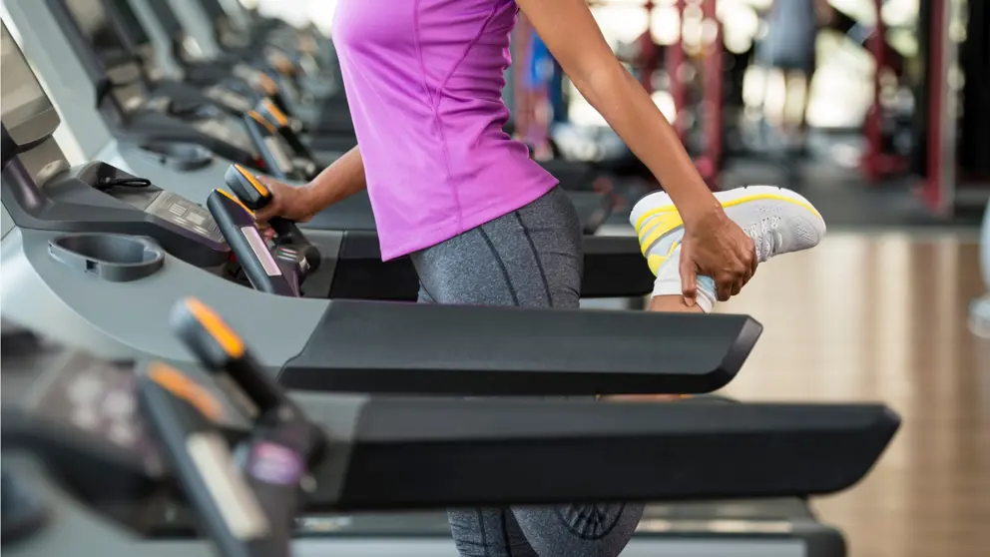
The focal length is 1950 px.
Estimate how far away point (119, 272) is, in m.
2.638
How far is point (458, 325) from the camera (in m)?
2.410
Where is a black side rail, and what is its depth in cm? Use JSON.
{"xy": [583, 433], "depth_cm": 207.4}
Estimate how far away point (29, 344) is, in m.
2.100
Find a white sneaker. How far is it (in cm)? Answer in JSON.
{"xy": [744, 210], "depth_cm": 264.8}
